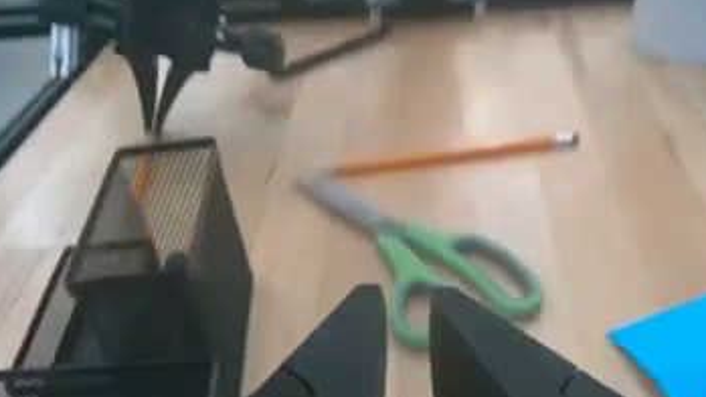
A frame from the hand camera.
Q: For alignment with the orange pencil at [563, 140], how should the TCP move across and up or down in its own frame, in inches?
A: right by 5.8 inches and down by 2.2 inches
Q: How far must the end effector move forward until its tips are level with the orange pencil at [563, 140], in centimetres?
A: 37.3 centimetres
